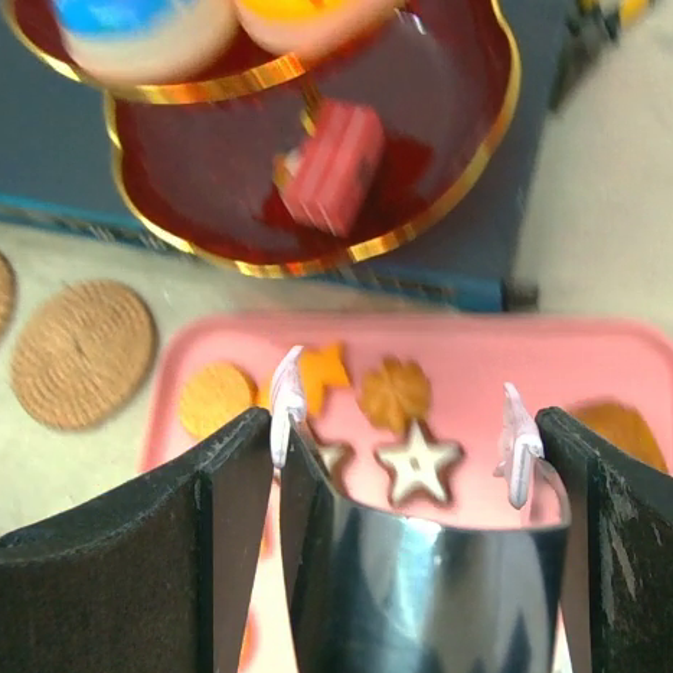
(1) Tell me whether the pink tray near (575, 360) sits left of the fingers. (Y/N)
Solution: N
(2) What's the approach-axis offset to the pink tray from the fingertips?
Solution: roughly 13.7 centimetres
